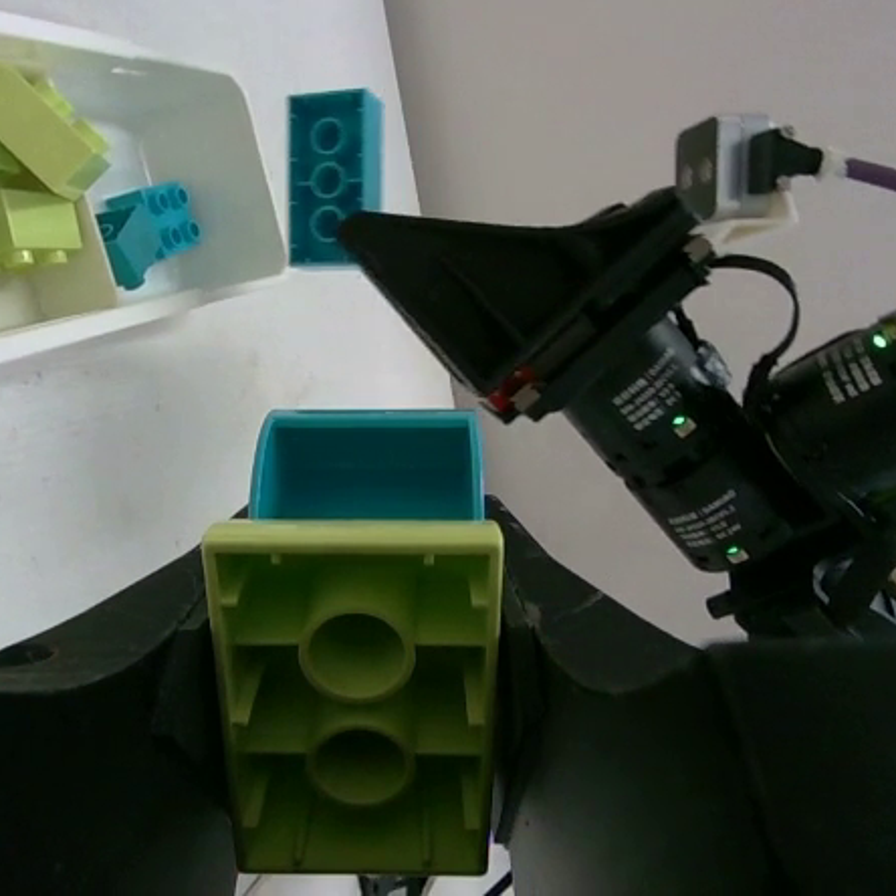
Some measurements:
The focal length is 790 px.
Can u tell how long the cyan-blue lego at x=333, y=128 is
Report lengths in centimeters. approx. 6.2 cm
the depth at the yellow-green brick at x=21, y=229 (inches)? approx. 10.2 in
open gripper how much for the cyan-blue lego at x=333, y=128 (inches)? approx. 1.3 in
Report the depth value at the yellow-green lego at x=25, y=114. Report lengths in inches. approx. 9.7 in
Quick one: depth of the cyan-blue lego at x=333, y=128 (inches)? approx. 11.2 in
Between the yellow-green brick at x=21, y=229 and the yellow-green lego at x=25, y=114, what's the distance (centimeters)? approx. 3.7 cm
